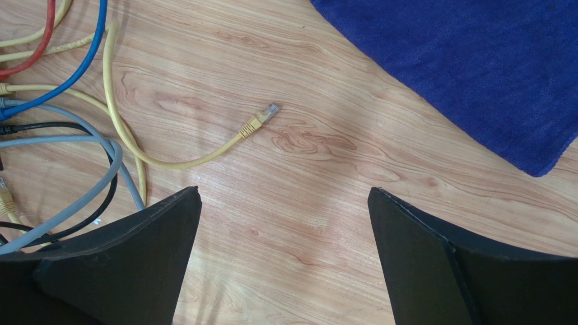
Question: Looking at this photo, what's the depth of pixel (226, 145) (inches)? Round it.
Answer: Maybe 11in.

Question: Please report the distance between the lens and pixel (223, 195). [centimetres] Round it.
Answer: About 30cm.

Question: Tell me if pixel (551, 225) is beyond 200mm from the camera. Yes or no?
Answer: yes

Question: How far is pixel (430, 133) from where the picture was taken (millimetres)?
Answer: Depth: 274mm.

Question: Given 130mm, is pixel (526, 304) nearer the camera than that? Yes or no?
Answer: yes

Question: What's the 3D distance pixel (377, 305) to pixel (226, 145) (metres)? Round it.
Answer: approx 0.22m

